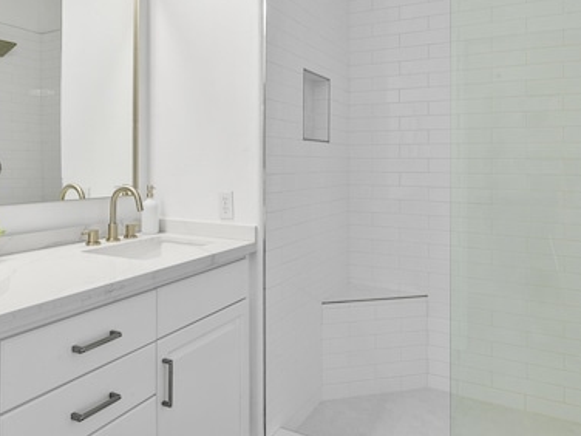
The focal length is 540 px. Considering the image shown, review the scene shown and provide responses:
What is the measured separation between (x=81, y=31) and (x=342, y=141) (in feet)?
5.28

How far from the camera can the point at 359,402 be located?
9.14 ft

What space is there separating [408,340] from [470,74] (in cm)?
152

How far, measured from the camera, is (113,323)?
1341mm

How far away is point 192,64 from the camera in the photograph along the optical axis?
2237 millimetres

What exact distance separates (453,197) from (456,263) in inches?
10.0

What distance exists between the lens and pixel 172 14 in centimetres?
227

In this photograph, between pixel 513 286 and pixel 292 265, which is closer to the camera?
pixel 513 286

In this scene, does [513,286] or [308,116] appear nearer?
[513,286]

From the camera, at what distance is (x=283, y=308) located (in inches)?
94.6

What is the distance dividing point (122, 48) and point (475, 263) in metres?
1.64

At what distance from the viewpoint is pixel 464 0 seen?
2.08 metres

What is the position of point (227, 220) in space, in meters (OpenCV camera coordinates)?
(-0.26, 0.01, 2.18)

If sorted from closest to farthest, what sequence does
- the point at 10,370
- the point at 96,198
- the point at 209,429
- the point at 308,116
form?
the point at 10,370, the point at 209,429, the point at 96,198, the point at 308,116

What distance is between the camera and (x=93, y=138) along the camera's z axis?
2107mm

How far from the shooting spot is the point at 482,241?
81.0 inches

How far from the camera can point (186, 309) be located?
1655 mm

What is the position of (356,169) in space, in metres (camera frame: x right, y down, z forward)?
(0.38, -0.29, 3.30)

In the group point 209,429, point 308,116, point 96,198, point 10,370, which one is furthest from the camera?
point 308,116

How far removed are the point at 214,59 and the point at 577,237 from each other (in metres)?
1.48

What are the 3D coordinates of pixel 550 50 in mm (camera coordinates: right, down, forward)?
(879, -573, 1960)

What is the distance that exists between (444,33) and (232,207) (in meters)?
1.72

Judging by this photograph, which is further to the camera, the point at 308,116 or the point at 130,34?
the point at 308,116
